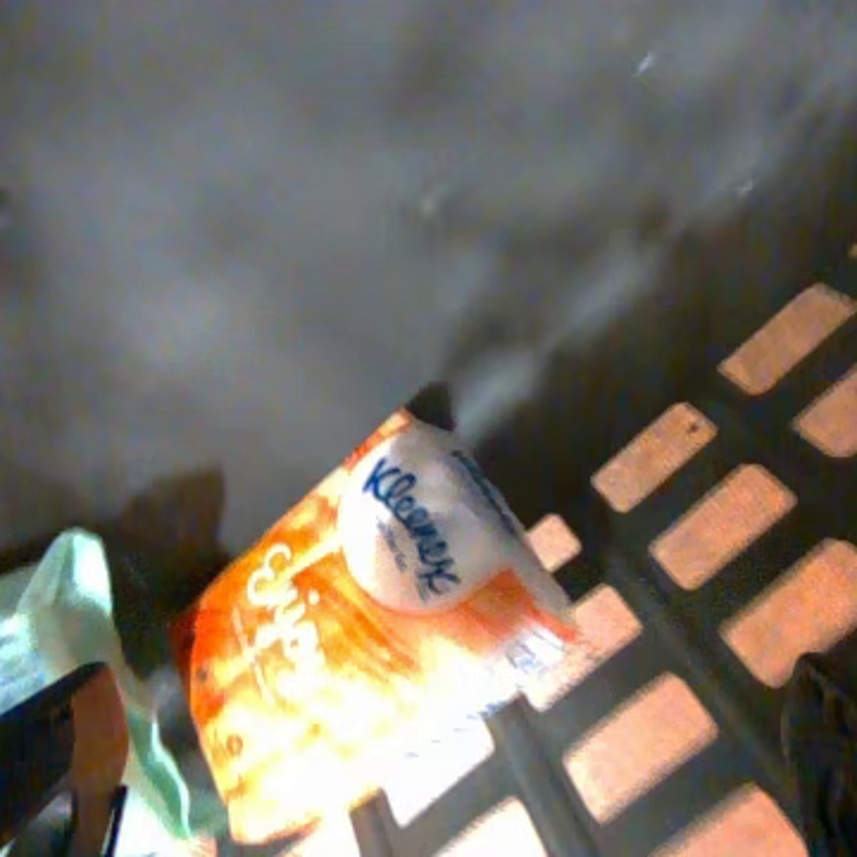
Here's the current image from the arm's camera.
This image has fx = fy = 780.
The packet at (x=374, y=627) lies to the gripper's left.
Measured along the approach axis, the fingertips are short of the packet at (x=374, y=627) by 0.041 meters.
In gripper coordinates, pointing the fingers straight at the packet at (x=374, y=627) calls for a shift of 0.015 meters to the left and 0.023 meters down.
